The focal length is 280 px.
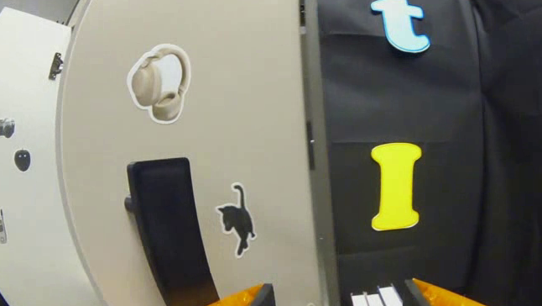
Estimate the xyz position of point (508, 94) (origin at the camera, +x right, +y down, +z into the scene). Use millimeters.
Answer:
(742, -235, 586)

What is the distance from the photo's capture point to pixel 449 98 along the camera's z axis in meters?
0.753

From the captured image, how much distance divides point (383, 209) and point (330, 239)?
0.574 meters

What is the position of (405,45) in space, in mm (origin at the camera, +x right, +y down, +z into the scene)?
(432, -425, 759)

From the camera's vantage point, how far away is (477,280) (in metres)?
0.673

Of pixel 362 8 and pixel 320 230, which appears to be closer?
pixel 320 230

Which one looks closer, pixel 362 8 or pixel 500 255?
pixel 500 255

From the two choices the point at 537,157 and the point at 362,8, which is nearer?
the point at 537,157

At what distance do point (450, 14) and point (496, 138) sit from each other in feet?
1.943

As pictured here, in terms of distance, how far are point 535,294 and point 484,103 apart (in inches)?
30.64

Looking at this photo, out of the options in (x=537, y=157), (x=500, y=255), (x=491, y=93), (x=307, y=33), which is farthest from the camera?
(x=491, y=93)

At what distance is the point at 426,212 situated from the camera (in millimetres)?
768

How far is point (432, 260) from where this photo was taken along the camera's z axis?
30.02 inches

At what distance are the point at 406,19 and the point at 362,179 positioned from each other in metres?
0.675

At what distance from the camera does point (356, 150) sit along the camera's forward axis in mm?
801

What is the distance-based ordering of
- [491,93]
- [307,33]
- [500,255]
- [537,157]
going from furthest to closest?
[491,93], [500,255], [537,157], [307,33]

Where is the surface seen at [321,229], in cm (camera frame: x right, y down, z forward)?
(5.8, 10.3, 30.3)

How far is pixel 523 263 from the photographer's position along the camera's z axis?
18.37 inches

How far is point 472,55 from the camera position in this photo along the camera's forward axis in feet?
2.405

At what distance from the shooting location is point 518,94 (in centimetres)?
53.8

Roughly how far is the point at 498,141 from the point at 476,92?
0.742 ft

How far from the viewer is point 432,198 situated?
30.13 inches

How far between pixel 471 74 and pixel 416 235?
2.318ft
